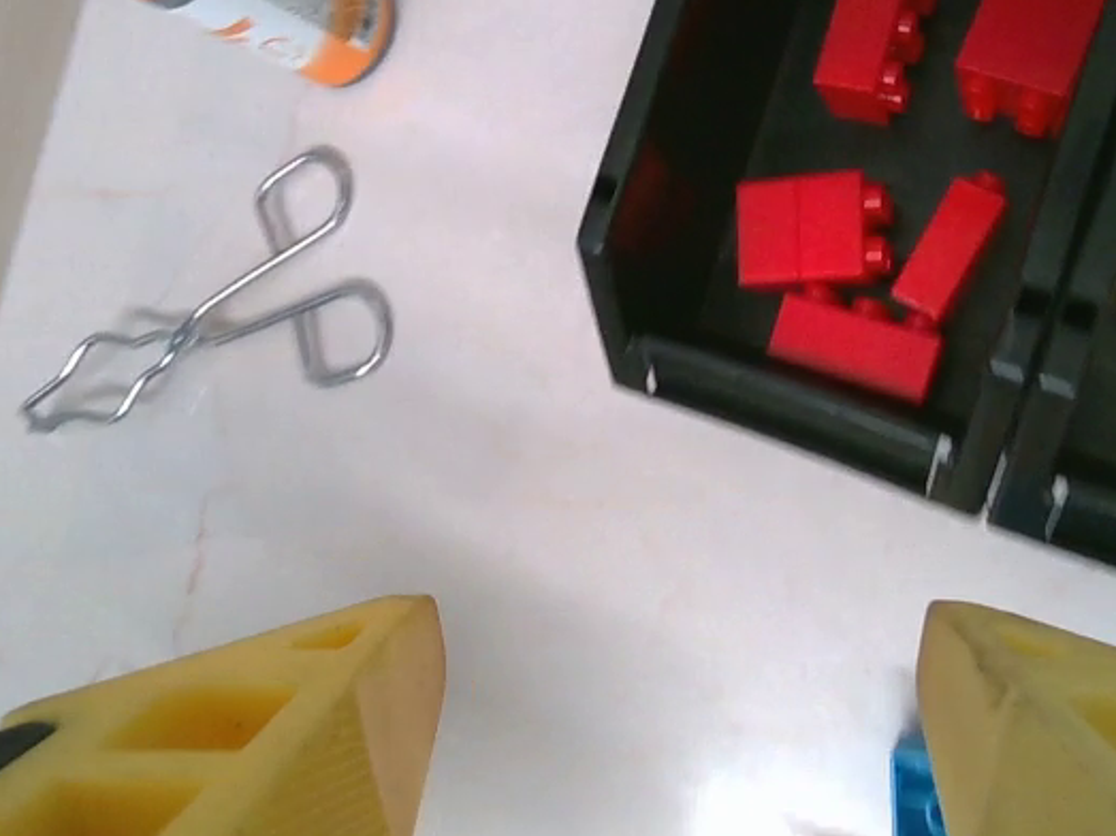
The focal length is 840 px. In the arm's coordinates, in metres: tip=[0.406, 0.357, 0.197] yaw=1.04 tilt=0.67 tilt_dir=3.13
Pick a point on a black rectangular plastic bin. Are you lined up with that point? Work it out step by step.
Black rectangular plastic bin: pixel (666, 148)
Where the gripper would land, going straight down: (896, 501)
Error right in the picture ≈ -0.055 m
Error up in the picture ≈ 0.103 m
Picture right, in the arm's axes = (cos(yaw), sin(yaw)) = (cos(1.04), sin(1.04)) = (0.506, 0.862)
Picture up, in the arm's axes = (-sin(yaw), cos(yaw)) = (-0.862, 0.506)
Move = error right * picture right + error up * picture up = -0.055 * (0.506, 0.862) + 0.103 * (-0.862, 0.506) = (-0.117, 0.005) m
Target = tip + move = (0.406, 0.357) + (-0.117, 0.005) = (0.289, 0.362) m
Length of the move = sqrt((-0.117)^2 + 0.005^2) = 0.117 m
Lined up (within 0.02 m)? 0.117 >= 0.02, so no
